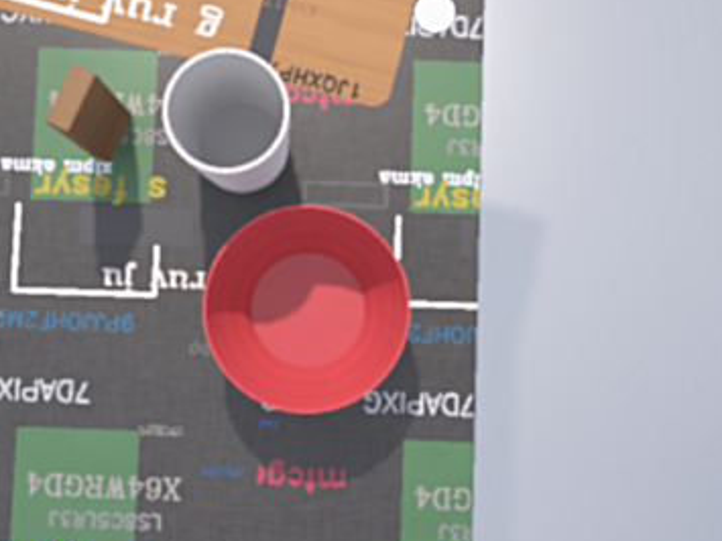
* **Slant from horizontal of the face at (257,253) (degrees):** 63
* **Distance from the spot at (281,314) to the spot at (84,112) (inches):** 7
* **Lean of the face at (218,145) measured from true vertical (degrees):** 90
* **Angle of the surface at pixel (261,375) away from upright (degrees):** 24
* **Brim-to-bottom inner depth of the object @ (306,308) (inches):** 2
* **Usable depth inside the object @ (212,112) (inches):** 4
